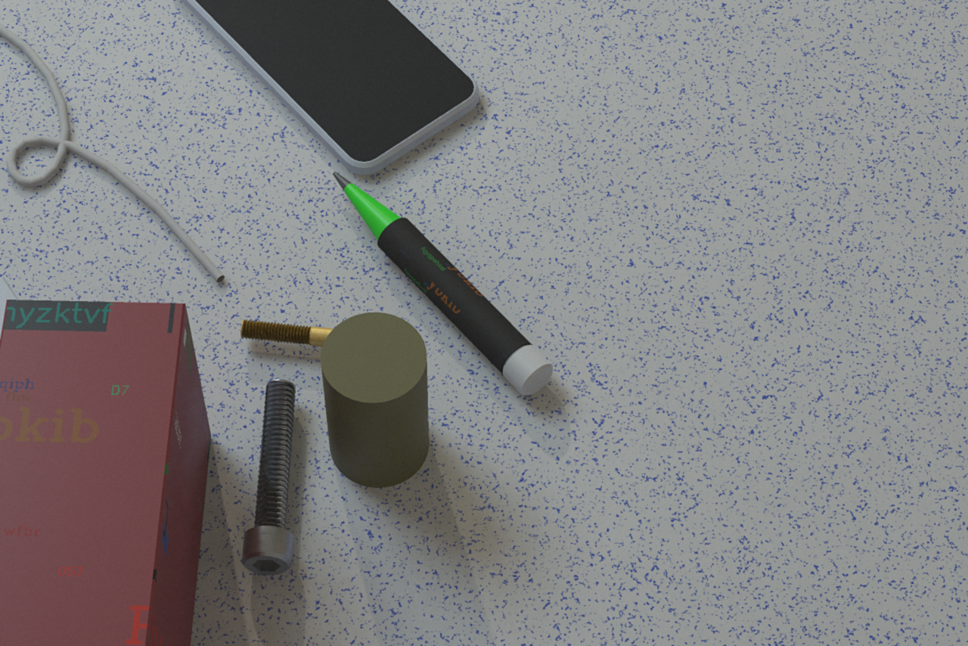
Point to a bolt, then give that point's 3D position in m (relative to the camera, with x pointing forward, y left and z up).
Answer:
[272,486], at (0.827, 0.080, -0.061)

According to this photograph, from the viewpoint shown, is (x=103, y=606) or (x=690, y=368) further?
(x=690, y=368)

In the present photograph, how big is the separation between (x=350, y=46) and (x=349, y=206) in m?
0.08

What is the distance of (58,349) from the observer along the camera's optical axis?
2.502 ft

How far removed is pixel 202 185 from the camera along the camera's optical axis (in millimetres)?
919

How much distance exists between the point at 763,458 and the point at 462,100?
0.21 metres

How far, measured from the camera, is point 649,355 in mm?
876

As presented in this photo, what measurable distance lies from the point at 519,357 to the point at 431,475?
0.06 metres

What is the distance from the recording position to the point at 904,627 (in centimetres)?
81.4

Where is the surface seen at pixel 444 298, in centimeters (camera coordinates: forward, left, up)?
(87.4, 1.6, 1.0)

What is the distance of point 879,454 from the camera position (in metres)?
0.85

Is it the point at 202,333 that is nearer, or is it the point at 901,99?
the point at 202,333

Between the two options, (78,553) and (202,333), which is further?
(202,333)

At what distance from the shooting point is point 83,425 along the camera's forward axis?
29.40 inches

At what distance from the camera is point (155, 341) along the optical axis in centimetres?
76.5

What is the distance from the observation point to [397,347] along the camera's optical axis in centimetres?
80.1

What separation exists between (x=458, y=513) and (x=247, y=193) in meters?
0.17

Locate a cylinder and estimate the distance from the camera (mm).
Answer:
[376,399], 790 mm

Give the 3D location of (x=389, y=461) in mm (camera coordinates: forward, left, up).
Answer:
(827, 35, -52)
